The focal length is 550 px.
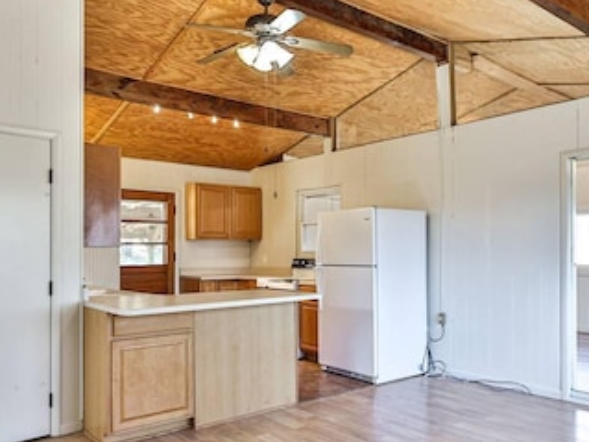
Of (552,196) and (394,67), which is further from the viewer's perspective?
(394,67)

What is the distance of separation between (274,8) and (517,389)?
12.8ft

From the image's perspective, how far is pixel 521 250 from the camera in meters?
4.69

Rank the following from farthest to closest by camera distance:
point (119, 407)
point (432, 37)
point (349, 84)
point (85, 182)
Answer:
point (349, 84) → point (432, 37) → point (85, 182) → point (119, 407)

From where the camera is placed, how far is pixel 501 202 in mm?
4878

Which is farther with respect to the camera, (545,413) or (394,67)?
(394,67)

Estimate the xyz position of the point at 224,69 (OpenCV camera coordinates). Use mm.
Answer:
(-712, -1558, 5905)

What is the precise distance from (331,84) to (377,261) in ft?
7.72

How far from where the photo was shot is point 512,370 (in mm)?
4683

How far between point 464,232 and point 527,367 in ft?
4.48

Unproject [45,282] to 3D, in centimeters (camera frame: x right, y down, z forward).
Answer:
(-166, 42, 381)

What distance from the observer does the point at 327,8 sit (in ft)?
14.6

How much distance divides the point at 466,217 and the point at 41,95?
144 inches

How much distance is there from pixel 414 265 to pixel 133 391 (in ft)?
9.50

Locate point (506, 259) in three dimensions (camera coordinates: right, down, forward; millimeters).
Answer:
(1913, 352, 4800)

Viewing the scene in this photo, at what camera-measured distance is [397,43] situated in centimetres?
503

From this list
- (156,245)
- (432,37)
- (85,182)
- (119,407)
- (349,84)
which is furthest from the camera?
(156,245)

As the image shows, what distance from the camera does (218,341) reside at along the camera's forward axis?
4.00m

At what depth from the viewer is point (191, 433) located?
376 centimetres

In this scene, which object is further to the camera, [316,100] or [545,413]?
[316,100]

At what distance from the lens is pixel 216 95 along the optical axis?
21.2 ft

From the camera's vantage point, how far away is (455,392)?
462 cm

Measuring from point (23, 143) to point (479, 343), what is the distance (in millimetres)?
4043
